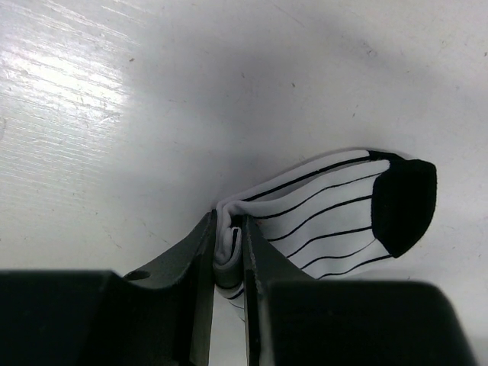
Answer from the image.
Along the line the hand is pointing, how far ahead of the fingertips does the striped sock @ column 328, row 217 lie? Approx. 0.9 cm
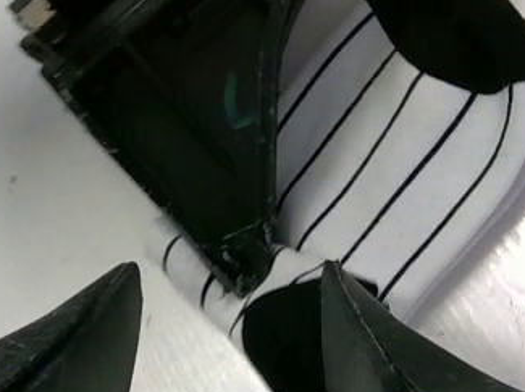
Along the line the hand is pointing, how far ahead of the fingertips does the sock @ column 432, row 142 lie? Approx. 5.1 cm
